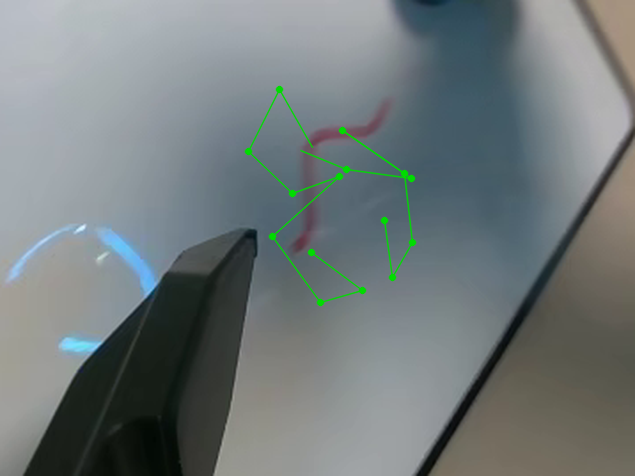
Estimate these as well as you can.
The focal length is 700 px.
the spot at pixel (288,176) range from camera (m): 0.230
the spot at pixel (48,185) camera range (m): 0.186
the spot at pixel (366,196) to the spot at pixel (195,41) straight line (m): 0.077
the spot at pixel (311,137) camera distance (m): 0.236
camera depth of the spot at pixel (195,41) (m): 0.214
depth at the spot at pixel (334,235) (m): 0.239
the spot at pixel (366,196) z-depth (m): 0.248
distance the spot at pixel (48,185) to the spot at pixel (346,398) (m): 0.115
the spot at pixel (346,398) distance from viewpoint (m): 0.237
